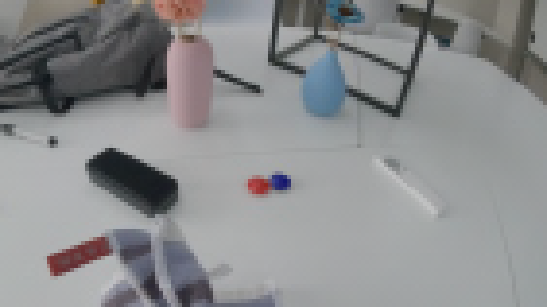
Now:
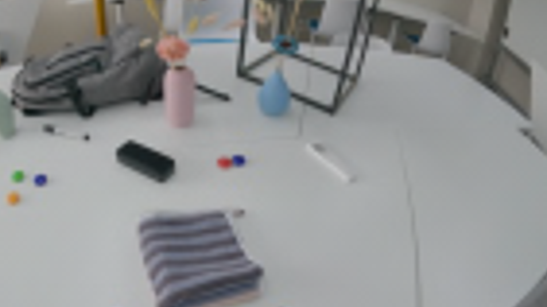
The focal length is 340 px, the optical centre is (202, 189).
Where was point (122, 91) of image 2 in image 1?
[108, 76]
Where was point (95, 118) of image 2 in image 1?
[70, 115]
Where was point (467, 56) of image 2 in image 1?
[494, 62]
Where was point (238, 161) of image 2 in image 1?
[279, 182]
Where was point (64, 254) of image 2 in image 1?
out of view
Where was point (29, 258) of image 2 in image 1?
out of view
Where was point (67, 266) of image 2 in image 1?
out of view
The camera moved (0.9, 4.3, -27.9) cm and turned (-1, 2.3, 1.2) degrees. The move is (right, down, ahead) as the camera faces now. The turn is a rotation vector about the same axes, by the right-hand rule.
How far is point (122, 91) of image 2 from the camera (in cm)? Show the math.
In image 1: (108, 76)
Lens distortion: too large to triangulate
Depth ≈ 87.7 cm
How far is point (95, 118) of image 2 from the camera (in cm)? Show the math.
In image 1: (70, 115)
Lens distortion: too large to triangulate
Depth ≈ 87.6 cm
